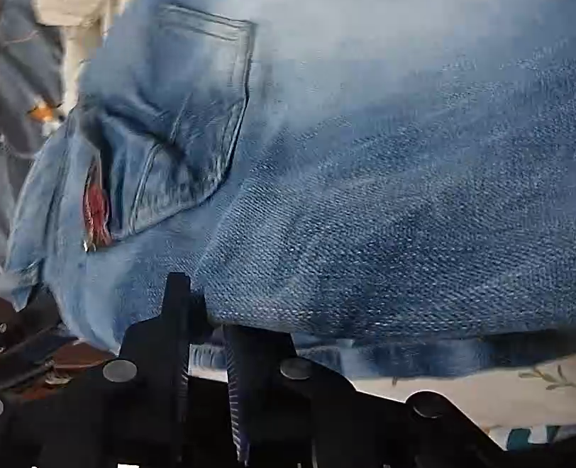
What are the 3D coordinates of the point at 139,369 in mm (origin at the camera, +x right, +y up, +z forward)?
(-30, -30, 86)

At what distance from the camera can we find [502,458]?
66mm

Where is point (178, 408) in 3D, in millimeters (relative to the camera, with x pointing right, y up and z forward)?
(-20, -35, 79)

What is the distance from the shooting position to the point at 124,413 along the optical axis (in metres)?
0.076

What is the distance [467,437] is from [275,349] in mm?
48

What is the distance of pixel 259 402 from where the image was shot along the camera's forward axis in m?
0.083

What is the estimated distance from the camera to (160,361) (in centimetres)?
8.9

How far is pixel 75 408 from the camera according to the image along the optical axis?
0.071 m

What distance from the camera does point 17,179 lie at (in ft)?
1.439

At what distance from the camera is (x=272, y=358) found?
0.096 m

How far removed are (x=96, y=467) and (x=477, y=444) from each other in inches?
2.62

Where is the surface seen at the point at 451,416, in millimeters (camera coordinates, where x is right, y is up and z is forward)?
(34, -37, 77)

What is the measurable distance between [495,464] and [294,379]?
45mm

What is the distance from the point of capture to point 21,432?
0.217 feet

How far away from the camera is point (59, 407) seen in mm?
71
